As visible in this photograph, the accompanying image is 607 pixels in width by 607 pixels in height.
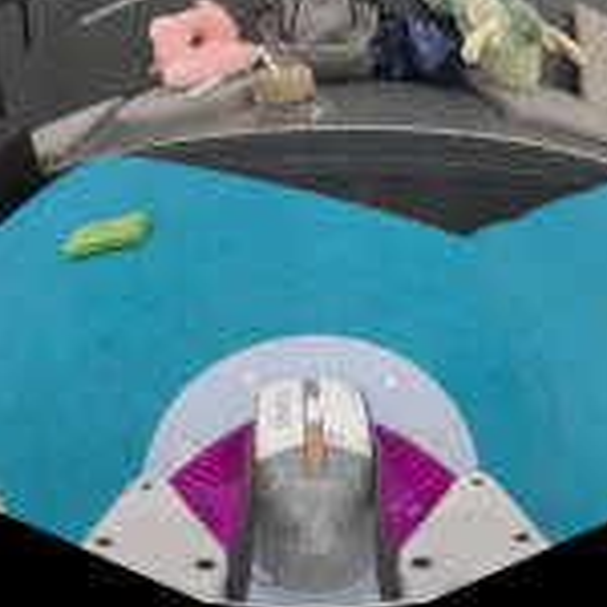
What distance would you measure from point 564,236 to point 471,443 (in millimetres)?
290

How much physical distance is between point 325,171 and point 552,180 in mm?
480

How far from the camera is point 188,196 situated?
1.426 ft

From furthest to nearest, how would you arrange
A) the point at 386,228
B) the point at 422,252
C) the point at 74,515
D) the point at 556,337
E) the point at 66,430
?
the point at 386,228 → the point at 422,252 → the point at 556,337 → the point at 66,430 → the point at 74,515

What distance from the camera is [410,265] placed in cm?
30.7

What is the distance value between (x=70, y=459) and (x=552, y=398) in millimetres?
348

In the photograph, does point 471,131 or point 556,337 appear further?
point 471,131

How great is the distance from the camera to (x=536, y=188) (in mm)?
590

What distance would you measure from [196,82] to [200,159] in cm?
35.6

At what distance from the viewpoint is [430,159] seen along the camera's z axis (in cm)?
59.6

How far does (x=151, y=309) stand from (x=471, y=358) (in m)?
0.264

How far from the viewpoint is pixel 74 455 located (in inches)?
7.80

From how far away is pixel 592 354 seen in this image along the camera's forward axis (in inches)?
8.47

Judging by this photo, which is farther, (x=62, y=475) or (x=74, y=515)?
(x=62, y=475)

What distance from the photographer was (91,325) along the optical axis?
285 mm

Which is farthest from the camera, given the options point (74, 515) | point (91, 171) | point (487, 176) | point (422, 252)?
point (487, 176)

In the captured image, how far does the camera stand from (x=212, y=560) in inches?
2.59

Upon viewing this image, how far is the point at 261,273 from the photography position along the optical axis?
0.315 m

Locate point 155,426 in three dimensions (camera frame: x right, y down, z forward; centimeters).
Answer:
(-10.0, 8.4, 21.5)

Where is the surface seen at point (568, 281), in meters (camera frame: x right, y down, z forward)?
(0.258, -0.020, 0.274)

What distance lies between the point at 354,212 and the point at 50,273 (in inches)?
14.56

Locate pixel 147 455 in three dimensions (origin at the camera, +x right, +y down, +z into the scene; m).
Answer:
(-0.103, 0.100, 0.201)
